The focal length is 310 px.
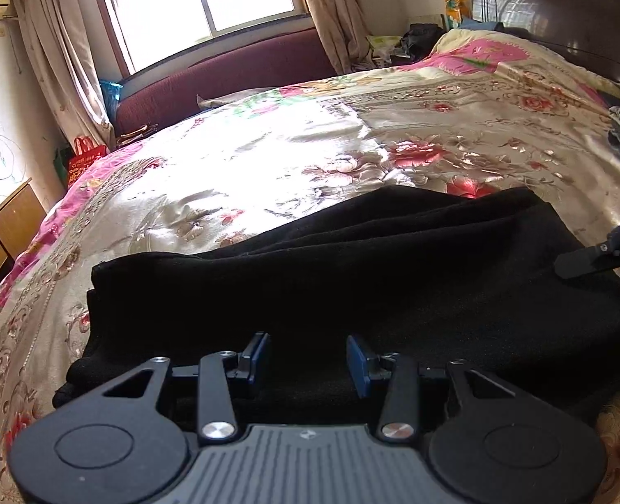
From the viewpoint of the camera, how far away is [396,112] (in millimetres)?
574

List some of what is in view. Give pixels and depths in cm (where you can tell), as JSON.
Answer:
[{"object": "wooden cabinet", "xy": [9, 225]}, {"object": "floral bedspread", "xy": [264, 167], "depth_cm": 45.4}, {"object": "dark headboard", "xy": [552, 24]}, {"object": "dark red sofa", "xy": [223, 81], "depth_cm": 179.4}]

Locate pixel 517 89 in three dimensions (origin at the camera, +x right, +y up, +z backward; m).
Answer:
(0.555, 0.446, -0.595)

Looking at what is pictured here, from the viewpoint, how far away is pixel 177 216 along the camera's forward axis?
372 mm

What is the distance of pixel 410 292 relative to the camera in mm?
179

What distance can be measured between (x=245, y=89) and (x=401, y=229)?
2.014 m

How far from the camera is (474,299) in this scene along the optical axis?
0.168 metres

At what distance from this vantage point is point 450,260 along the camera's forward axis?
0.184 metres

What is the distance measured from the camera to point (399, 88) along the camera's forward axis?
729mm

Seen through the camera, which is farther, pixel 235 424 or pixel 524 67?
pixel 524 67

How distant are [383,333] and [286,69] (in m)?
2.116

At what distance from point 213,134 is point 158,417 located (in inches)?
31.05

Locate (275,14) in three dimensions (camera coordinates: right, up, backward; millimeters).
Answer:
(-253, 1802, -1792)

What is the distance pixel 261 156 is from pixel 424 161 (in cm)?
26.6

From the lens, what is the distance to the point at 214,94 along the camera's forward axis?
1.815m

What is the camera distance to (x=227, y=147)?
0.587 m

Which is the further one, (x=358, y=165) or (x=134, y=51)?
(x=134, y=51)

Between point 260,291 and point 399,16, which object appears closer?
point 260,291
